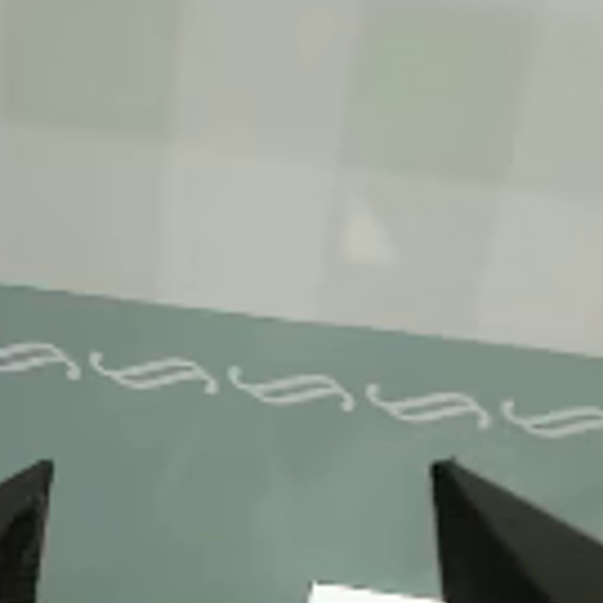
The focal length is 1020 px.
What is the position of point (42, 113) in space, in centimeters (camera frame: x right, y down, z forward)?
(-6.0, -4.4, 23.5)

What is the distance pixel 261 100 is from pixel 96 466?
10.5 centimetres

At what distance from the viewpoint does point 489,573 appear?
0.17 meters

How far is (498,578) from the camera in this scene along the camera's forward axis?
6.52 inches

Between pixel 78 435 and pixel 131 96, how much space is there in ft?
0.29

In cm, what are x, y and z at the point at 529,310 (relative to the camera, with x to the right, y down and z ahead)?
(5.7, 0.2, 26.2)

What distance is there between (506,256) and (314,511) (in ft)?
0.28

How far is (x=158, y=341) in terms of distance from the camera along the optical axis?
0.26 meters

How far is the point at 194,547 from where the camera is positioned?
10.94 inches

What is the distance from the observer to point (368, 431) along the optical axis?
0.27 meters

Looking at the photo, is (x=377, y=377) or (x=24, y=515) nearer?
(x=24, y=515)

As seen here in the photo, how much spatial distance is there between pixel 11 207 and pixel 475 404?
5.03 inches

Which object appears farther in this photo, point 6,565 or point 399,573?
point 399,573

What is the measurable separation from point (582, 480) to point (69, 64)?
0.17m

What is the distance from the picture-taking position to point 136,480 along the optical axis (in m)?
0.27

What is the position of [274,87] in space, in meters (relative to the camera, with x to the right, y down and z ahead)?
(-0.006, -0.050, 0.238)

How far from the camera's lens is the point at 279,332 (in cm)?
25.9

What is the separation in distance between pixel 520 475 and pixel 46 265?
0.444 ft

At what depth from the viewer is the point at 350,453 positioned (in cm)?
27.2

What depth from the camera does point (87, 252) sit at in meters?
0.25

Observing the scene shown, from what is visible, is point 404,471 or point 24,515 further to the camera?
point 404,471
